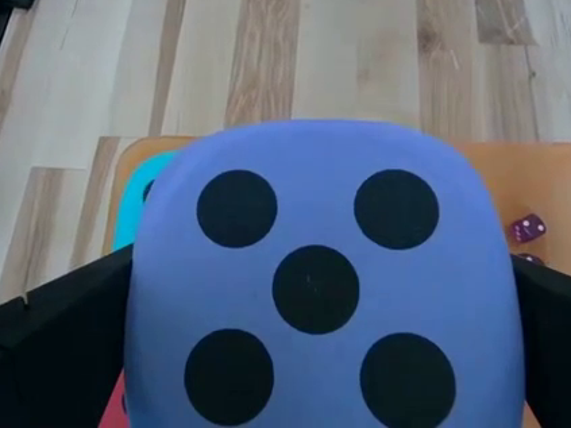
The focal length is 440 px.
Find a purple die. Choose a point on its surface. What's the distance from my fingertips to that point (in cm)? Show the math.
Where the fingertips would meet: pixel (314, 261), depth ≈ 10.9 cm
Purple die: pixel (321, 311), depth ≈ 8.0 cm
Forward = object depth - fingertip depth = 8.0 - 10.9 = -2.9 cm
Right of the fingertips ≈ -0.1 cm
Down from the fingertips ≈ 0.4 cm
Distance = √(forward² + right² + down²) = √((-2.9)² + (-0.1)² + 0.4²) = 2.9 cm
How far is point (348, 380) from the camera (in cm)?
7.7
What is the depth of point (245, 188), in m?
0.087
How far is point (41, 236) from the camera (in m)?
0.286
